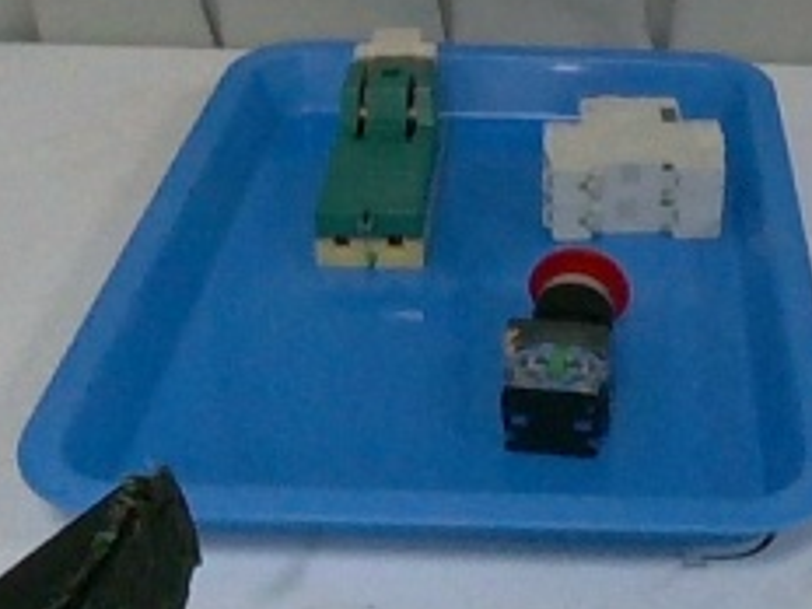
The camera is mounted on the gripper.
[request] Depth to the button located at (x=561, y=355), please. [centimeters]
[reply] 47.5cm.
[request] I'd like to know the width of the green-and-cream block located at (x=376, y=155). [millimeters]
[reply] 45mm.
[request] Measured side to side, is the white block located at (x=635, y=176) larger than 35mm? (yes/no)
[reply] Yes.
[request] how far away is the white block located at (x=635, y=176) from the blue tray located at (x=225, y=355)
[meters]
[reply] 0.181m.
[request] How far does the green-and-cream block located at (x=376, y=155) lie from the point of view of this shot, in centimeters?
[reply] 60.3cm.
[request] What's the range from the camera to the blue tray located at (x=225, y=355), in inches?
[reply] 20.7in.
